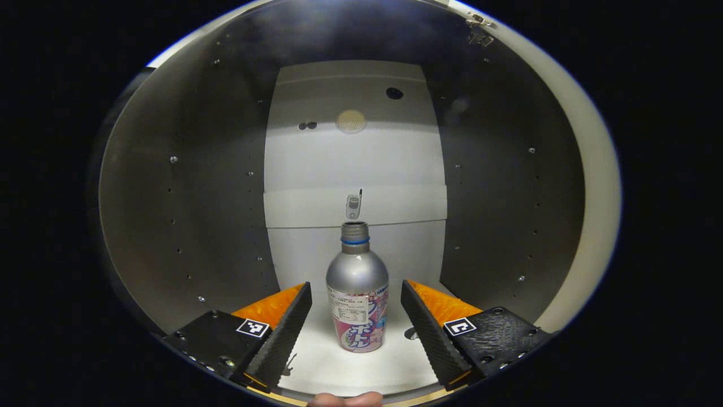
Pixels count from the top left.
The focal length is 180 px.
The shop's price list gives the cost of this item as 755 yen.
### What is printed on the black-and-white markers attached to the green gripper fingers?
The gripper fingers are black and orange, not green, and the markers on them show simple black-and-white square patterns.

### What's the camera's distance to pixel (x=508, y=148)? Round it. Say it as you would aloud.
fifteen centimetres

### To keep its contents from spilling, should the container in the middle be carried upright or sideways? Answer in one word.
Upright

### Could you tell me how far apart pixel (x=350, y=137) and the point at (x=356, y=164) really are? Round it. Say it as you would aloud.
six centimetres

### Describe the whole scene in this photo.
A silver bottle with a colourful label stands upright on a pale surface, between two black and orange gripper fingers. Behind it is a pale panel with a few small dark markings, flanked by dark grey walls. Fingertips show at the bottom edge, and the wide round view is surrounded by black.

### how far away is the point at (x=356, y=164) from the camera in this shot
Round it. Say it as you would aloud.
thirty-one centimetres

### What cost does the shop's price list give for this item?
The price list gives a cost of 755 yen.

